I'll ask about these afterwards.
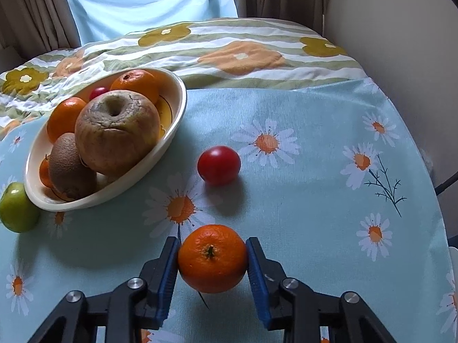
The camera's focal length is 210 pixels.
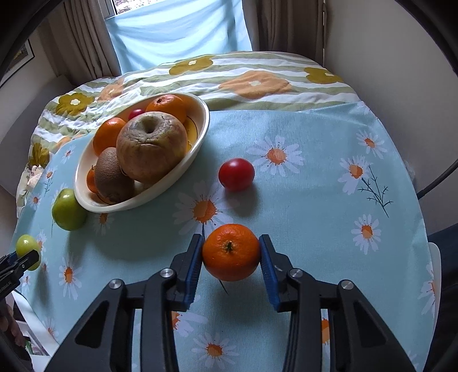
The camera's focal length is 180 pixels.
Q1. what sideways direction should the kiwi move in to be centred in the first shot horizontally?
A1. Right

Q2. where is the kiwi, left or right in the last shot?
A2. Left

